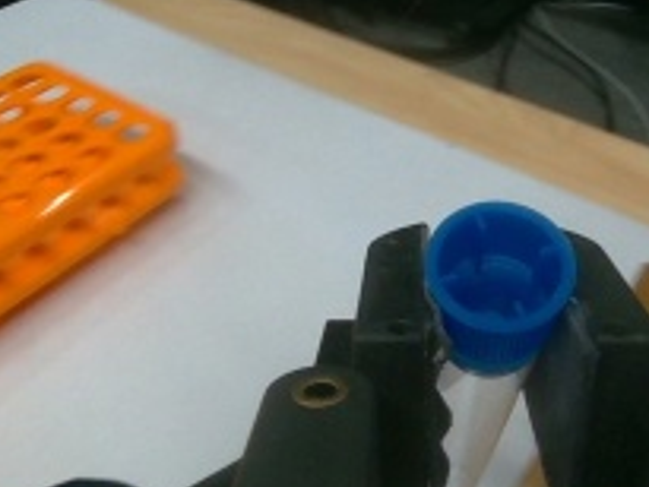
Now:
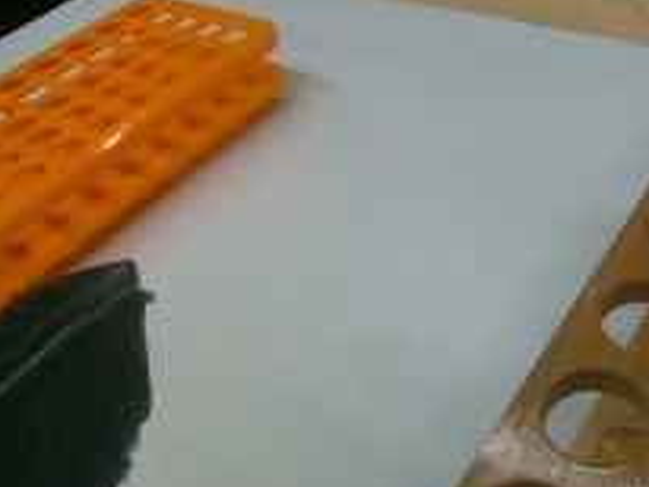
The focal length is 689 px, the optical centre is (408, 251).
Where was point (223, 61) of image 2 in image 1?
[113, 166]
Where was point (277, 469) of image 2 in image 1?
out of view
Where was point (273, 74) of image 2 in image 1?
[171, 172]
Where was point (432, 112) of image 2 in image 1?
[334, 237]
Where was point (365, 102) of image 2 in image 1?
[266, 214]
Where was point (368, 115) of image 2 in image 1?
[268, 231]
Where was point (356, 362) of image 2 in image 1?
out of view
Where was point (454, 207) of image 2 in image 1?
hidden
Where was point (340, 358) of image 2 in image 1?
out of view
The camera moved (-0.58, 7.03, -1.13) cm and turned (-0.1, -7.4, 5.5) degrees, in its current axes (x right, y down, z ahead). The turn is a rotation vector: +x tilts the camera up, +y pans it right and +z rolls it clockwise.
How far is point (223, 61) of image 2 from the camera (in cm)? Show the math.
Same point in image 1: (113, 166)
Lens distortion: small
Corrected for the turn = (113, 166) rotated by (0.1, 7.4, -5.5) degrees = (207, 192)
Shift in y = 192 - 61 = 131 px
Pixels from centre = 192 - 251 = -59 px
Depth = (focal length · move down - pixels from centre · move ahead) / shift = (689 · 7.03 - (-59) · (-1.13)) / 131 = (4843.67 - 66.67) / 131 = 4777 / 131 = 36.5 cm
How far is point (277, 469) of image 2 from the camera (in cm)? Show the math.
Same point in image 1: out of view, so can't triangulate
Depth ≈ 23.8 cm
